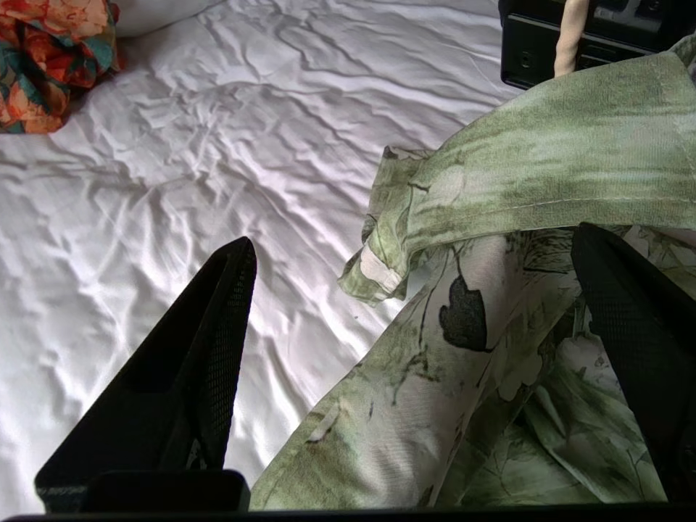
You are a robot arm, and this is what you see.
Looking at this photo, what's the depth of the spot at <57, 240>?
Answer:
Roughly 607 mm.
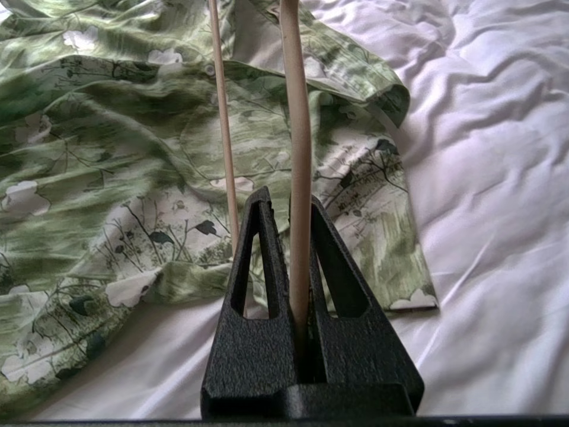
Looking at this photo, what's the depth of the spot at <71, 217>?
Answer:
Roughly 354 mm.
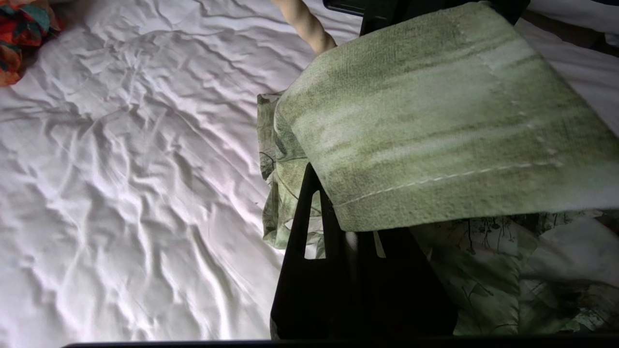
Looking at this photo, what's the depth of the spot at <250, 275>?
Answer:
Roughly 404 mm.
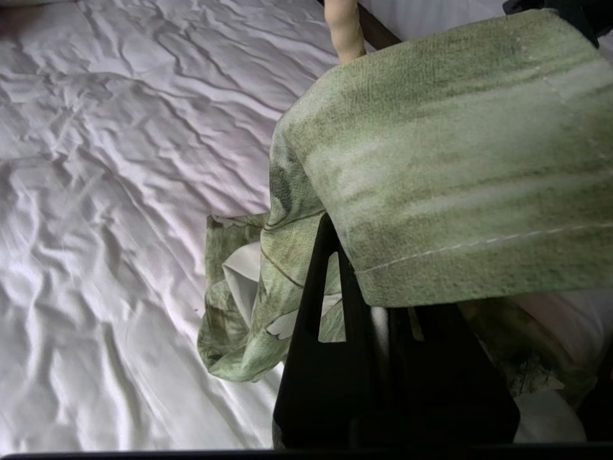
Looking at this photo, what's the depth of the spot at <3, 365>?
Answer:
Roughly 424 mm.
